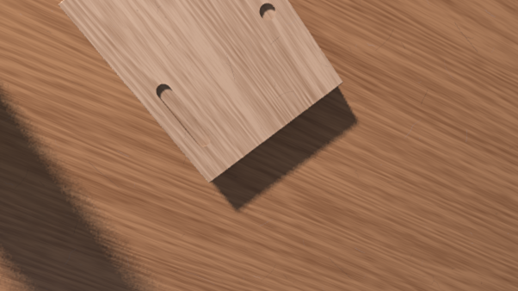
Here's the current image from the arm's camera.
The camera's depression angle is 79°.
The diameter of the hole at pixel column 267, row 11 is 0.4 inches.
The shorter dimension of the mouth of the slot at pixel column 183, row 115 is 0.4 inches.
